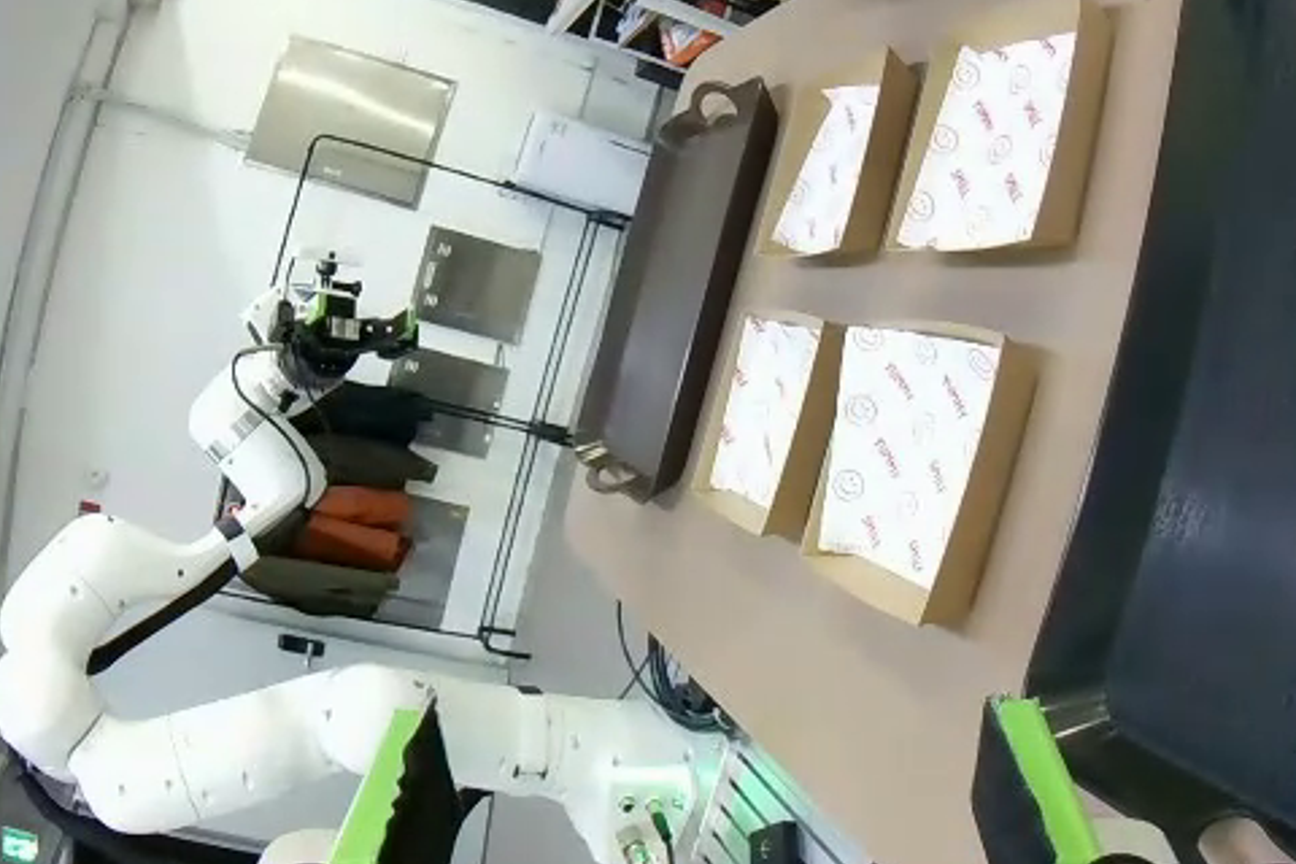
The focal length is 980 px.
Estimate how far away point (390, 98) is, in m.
3.859
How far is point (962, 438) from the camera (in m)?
0.493
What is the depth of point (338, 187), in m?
3.826
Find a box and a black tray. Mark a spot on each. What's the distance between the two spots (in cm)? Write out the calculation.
Box: pixel (1003, 133), depth ≈ 49.7 cm
Black tray: pixel (619, 409), depth ≈ 103.6 cm
Offset across the image ≈ 27.7 cm
Depth offset = 103.6 − 49.7 = 53.9 cm
Distance = √(offset across the image² + depth offset²) = √(27.7² + 53.9²) = 60.6 cm
